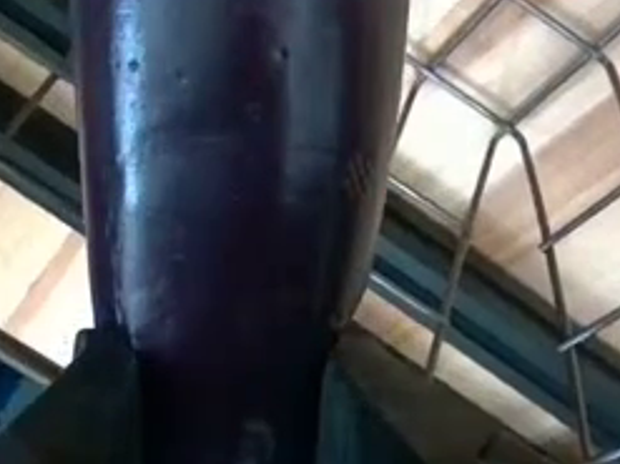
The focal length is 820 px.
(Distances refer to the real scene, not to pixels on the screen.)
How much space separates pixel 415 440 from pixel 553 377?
7.96 inches

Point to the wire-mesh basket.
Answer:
(548, 239)

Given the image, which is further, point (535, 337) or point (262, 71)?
point (535, 337)

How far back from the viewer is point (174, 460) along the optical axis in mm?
98

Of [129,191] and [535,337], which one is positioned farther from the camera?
[535,337]

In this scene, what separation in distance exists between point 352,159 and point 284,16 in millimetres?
19

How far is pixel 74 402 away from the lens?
78 mm

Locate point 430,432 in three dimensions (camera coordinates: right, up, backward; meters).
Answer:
(0.011, -0.018, -0.078)

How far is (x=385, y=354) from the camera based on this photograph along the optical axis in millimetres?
99

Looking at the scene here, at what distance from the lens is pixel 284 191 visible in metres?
0.09

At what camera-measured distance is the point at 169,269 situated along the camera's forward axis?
0.303 ft

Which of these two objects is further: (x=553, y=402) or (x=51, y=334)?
(x=51, y=334)

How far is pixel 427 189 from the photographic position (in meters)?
0.25

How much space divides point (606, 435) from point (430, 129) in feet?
0.38

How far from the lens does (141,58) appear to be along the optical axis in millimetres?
88

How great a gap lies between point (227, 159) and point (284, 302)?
0.02 metres

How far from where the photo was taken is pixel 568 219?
0.25 meters

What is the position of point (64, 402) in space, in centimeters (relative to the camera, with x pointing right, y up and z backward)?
(-2.4, -1.7, -7.8)
